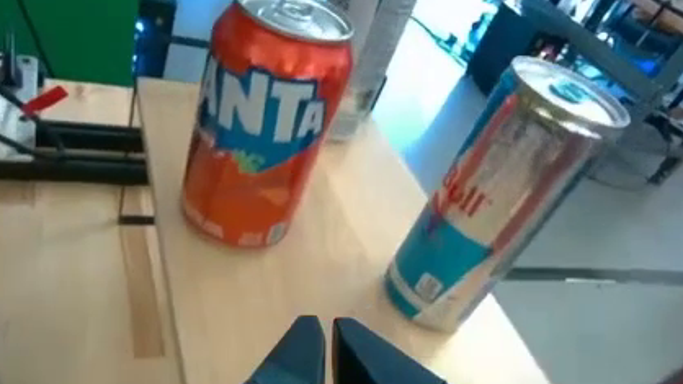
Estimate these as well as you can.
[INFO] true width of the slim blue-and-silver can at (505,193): 49 millimetres
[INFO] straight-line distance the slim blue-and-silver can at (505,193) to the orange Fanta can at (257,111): 112 millimetres
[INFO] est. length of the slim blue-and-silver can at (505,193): 138 millimetres
